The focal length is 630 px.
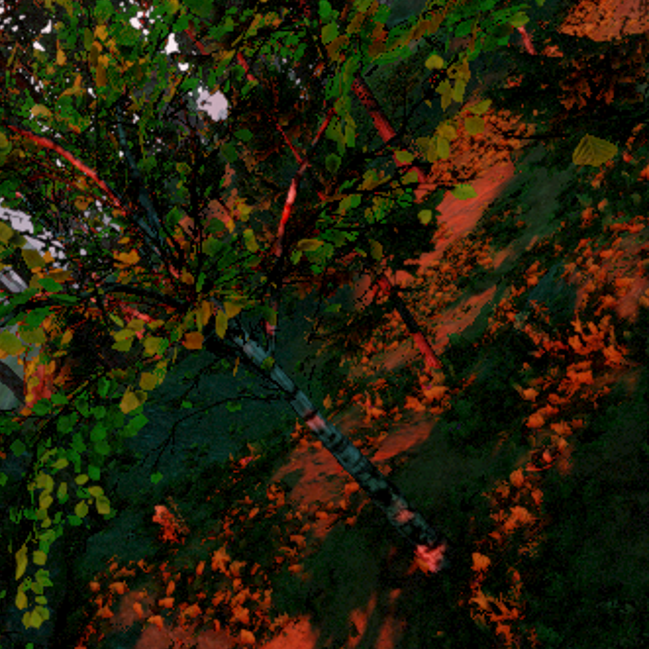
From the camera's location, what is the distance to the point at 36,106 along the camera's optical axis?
6.61 meters

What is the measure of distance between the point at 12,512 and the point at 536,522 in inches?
184

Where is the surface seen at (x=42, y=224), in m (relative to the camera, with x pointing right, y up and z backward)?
(-9.44, 3.14, -21.56)

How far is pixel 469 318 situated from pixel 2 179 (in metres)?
11.8

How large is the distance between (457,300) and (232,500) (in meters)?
7.97

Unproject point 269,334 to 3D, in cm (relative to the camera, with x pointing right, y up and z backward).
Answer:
(-51, -13, -584)

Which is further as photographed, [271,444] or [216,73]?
[271,444]

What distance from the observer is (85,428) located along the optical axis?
16.1ft

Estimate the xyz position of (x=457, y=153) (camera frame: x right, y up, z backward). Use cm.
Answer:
(472, 581, -2387)

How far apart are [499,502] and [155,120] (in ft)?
16.9

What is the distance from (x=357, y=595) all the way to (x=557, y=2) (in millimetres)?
25298

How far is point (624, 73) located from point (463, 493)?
463 centimetres

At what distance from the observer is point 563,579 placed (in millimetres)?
5120

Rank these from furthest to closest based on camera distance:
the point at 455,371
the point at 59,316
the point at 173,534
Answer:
the point at 455,371 → the point at 173,534 → the point at 59,316

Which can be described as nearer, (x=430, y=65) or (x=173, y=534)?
(x=430, y=65)

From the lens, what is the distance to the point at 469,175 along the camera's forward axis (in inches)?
865

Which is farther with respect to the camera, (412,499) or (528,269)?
(528,269)

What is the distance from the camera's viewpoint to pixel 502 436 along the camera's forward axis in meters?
8.12

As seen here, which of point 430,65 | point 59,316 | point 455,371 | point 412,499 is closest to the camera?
point 430,65

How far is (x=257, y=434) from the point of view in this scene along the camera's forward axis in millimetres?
14666

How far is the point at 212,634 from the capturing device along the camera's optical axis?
819 cm

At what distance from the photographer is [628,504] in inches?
219

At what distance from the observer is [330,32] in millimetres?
5367
